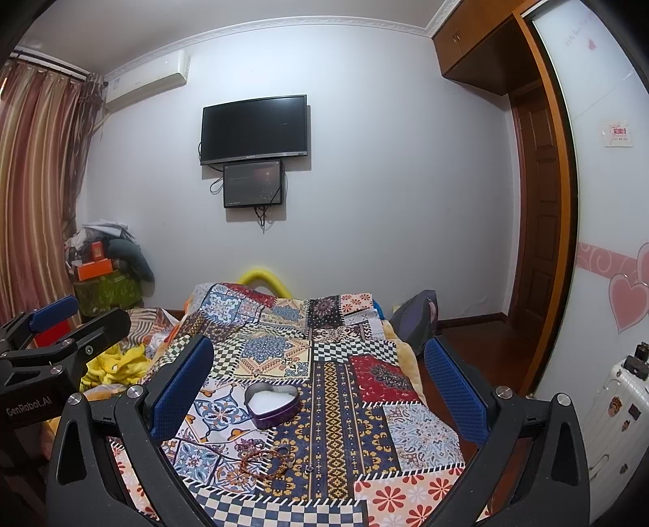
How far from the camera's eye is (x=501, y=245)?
1.678 m

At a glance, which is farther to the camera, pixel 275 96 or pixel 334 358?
pixel 275 96

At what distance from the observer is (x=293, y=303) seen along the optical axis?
1065mm

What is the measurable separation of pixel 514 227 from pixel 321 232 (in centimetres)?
165.3

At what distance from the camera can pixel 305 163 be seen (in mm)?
1547

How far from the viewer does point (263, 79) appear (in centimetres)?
139.2

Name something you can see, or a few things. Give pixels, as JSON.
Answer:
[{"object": "small ring", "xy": [309, 468]}, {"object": "white suitcase", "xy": [616, 410]}]

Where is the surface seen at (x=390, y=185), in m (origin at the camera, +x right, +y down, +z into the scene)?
(0.498, -0.555, 1.581)

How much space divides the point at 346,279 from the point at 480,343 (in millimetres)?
1195

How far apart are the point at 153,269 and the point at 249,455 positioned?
186.2 centimetres

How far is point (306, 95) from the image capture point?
137.0 cm

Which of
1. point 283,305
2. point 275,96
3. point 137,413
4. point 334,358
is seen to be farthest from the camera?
point 275,96

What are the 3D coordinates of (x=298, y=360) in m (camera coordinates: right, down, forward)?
(-0.040, 0.214, 0.549)

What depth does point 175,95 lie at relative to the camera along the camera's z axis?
1.389 meters

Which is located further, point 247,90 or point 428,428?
point 247,90

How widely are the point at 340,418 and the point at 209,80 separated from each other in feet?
6.984

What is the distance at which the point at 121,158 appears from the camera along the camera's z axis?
1484 mm

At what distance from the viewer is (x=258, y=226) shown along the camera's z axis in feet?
5.381
